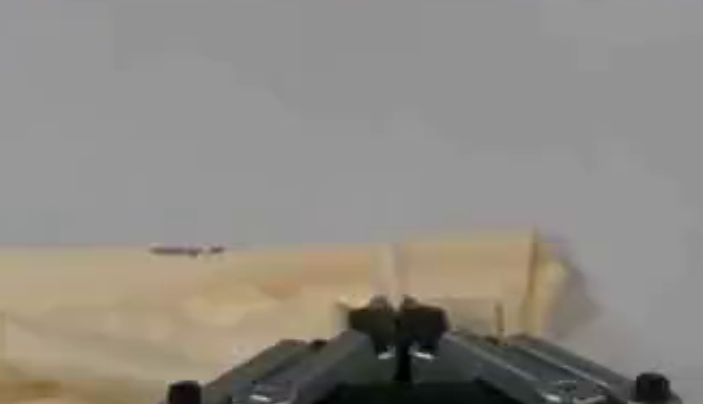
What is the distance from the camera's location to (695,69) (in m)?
0.443

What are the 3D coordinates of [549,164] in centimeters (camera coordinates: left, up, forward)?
(-10.6, 2.0, 37.6)

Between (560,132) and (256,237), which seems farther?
(560,132)

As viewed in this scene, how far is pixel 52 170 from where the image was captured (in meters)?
0.405

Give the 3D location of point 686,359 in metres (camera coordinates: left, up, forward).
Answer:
(-0.130, -0.061, 0.273)

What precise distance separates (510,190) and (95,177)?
0.741 feet

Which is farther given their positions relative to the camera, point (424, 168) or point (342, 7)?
point (342, 7)

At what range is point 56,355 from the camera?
0.299 meters

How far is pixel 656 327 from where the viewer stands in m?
0.286

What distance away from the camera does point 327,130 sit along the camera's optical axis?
1.374 feet

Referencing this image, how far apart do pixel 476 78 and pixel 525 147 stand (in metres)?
0.080

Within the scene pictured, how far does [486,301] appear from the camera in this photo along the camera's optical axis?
303 millimetres

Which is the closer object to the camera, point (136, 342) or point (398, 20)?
point (136, 342)

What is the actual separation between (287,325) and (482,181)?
0.132 meters

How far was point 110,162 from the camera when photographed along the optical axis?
40.9 cm

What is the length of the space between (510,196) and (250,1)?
0.314 metres

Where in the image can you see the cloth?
(7, 344)

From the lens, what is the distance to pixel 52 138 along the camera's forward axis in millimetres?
432
